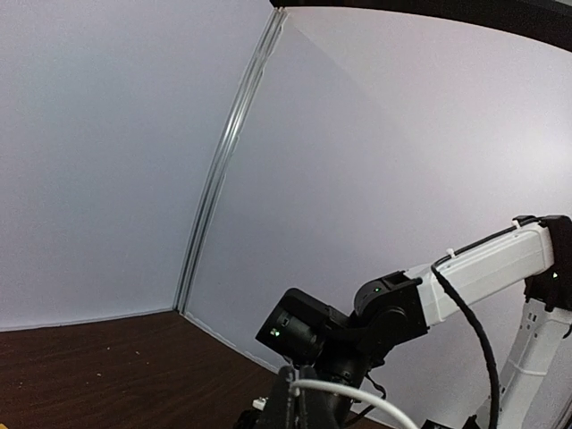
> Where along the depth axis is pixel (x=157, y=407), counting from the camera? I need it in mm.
374 millimeters
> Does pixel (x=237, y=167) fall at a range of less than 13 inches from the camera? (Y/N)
N
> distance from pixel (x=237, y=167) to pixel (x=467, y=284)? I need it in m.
0.644 meters
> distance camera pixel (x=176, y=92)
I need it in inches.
23.8 inches
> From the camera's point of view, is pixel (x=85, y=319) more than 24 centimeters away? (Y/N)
Y
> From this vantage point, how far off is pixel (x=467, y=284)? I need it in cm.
26.8 centimeters
